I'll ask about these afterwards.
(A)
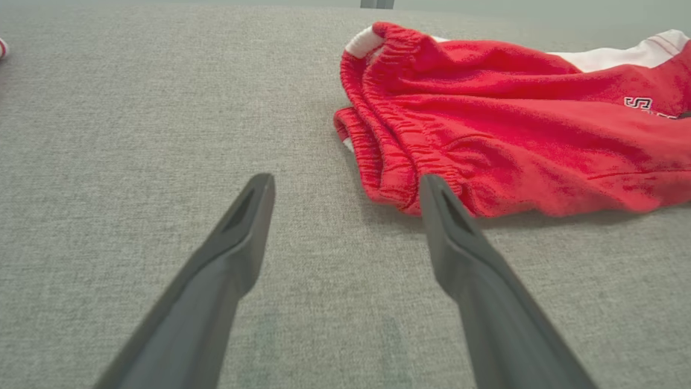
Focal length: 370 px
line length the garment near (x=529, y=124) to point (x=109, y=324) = 209 millimetres
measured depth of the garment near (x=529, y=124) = 190 millimetres
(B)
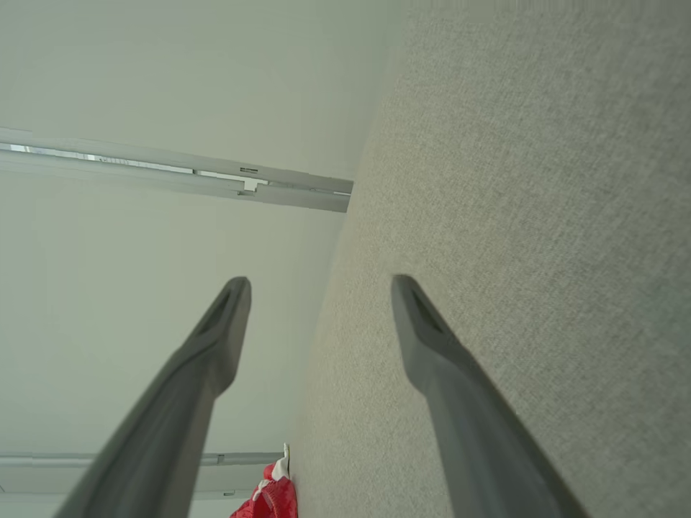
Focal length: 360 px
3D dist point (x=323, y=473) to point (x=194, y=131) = 587 millimetres
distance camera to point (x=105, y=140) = 601 millimetres
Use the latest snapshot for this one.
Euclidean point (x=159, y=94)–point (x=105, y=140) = 136 millimetres
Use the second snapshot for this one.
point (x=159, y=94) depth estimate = 582 millimetres
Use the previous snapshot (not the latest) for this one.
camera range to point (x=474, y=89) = 203 millimetres
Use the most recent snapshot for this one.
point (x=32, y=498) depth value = 986 millimetres
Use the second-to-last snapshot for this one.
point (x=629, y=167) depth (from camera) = 191 millimetres
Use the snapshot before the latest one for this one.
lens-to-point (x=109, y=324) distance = 134 millimetres
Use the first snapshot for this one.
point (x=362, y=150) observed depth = 183 millimetres
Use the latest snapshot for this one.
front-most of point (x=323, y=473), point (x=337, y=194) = point (x=323, y=473)
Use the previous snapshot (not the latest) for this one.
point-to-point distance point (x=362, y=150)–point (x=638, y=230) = 149 millimetres
